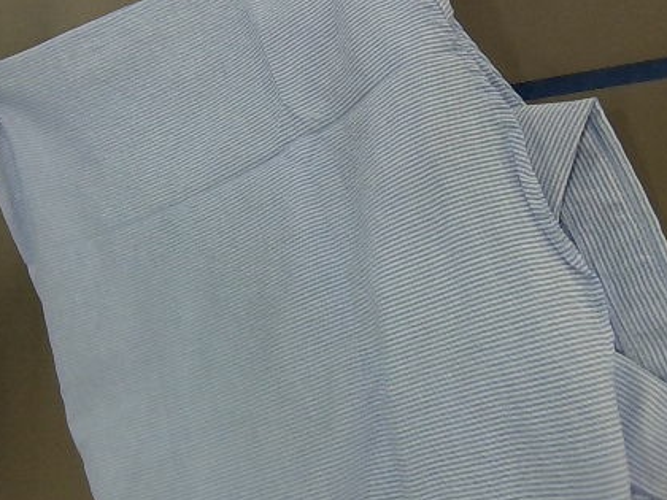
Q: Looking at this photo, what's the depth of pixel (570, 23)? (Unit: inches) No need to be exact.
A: In camera coordinates, pixel (570, 23) has a depth of 14 in.
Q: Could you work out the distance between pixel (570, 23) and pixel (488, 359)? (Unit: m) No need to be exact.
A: The distance from pixel (570, 23) to pixel (488, 359) is 0.17 m.
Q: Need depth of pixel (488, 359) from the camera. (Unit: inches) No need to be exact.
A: Pixel (488, 359) sits 14 in from the camera.
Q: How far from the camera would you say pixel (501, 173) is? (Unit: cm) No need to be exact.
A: From where the picture was taken, pixel (501, 173) is about 35 cm away.
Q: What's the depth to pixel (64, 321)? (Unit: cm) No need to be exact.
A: The estimated depth of pixel (64, 321) from the camera is 52 cm.
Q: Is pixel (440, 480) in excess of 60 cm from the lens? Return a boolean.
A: False
